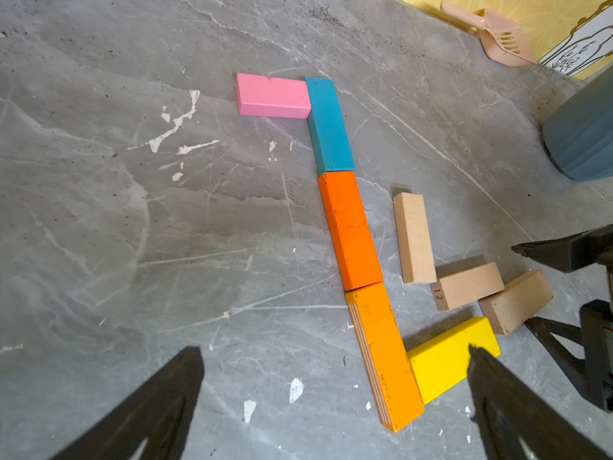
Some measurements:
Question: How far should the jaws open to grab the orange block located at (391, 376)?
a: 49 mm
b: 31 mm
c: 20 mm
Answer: b

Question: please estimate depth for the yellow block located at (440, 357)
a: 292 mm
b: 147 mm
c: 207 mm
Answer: c

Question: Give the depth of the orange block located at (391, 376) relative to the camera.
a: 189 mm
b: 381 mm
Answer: a

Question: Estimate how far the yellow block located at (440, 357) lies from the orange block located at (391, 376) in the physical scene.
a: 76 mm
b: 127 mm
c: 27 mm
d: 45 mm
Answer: d

